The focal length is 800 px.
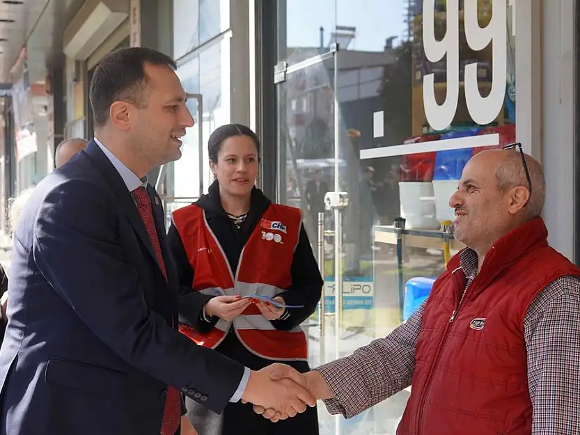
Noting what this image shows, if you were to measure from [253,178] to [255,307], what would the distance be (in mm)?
492

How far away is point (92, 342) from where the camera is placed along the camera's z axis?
1739mm

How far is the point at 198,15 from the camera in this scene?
6.51 metres

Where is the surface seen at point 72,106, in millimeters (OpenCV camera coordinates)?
(-4131, -2114, 15316)

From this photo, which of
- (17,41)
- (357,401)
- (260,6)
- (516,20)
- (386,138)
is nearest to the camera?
(357,401)

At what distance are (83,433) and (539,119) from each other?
68.6 inches

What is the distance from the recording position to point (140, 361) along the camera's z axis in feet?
5.72

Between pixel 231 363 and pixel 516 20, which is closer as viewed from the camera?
pixel 231 363

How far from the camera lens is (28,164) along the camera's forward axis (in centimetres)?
2012

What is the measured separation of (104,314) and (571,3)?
176 cm

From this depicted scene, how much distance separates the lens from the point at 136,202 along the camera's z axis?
1946 millimetres

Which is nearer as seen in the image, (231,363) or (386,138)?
(231,363)

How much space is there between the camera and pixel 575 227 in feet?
8.24

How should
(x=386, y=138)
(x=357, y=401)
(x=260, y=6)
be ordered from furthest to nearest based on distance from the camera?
(x=260, y=6) → (x=386, y=138) → (x=357, y=401)

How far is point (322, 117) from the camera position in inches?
181

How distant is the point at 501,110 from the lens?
2.90 metres

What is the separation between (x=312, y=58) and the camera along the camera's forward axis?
15.5ft

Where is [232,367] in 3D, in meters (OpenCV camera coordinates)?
(-0.13, 0.35, 1.85)

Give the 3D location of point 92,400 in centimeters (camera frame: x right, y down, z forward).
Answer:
(-42, 39, 172)

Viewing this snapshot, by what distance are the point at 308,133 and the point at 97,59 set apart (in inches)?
320

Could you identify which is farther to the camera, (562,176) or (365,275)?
(365,275)

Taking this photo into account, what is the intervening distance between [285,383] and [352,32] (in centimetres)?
251

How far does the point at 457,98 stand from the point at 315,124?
163 cm
